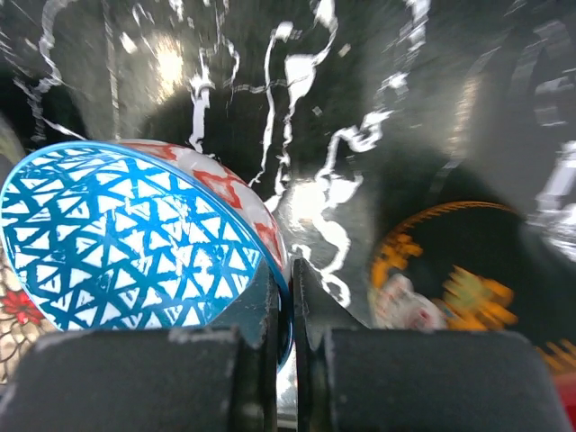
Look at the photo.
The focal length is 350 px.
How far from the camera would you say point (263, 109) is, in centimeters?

17.2 centimeters.

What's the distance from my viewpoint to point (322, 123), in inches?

6.9 inches.

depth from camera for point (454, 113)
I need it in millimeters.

169 millimeters.

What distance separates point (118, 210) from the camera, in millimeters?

158 millimeters.

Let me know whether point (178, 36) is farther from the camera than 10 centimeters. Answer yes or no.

Yes.

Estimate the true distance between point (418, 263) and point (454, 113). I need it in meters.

0.074 meters.

